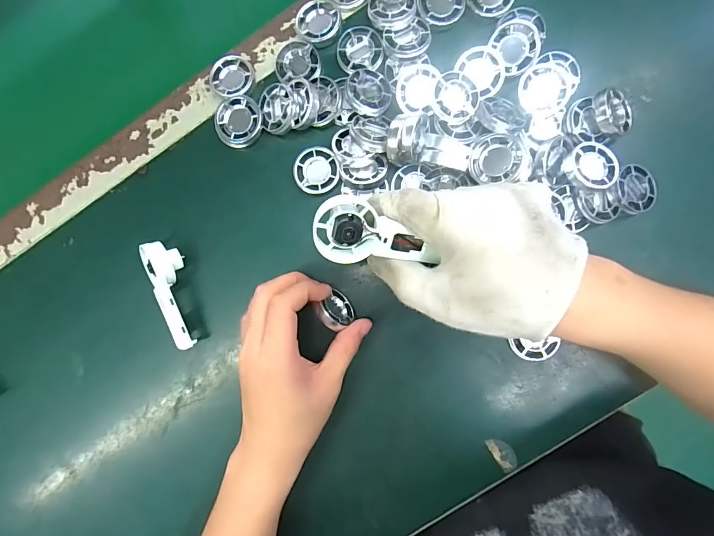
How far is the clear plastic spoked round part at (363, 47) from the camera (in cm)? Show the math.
Opposite edges: (352, 26), (352, 73)
Actual span ≈ 3.9 cm
Span in pixels = 73 − 26 = 47 px
Focal length ≈ 390 px
Depth = focal length × actual span ÷ span in pixels = 390 × 3.9 ÷ 47 = 32.4 cm
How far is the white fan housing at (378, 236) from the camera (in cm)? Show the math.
Opposite edges: (316, 247), (433, 248)
Actual span ≈ 6.9 cm
Span in pixels = √((433 − 316)² + (248 − 247)²) = 117 px
Depth = focal length × actual span ÷ span in pixels = 390 × 6.9 ÷ 117 = 23.0 cm
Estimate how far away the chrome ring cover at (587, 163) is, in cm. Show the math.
Opposite edges: (561, 166), (619, 166)
Actual span ≈ 4.5 cm
Span in pixels = 619 − 561 = 58 px
Depth = focal length × actual span ÷ span in pixels = 390 × 4.5 ÷ 58 = 30.3 cm
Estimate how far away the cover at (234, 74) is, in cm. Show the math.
Opposite edges: (209, 76), (255, 76)
Actual span ≈ 4.0 cm
Span in pixels = 255 − 209 = 46 px
Depth = focal length × actual span ÷ span in pixels = 390 × 4.0 ÷ 46 = 33.9 cm
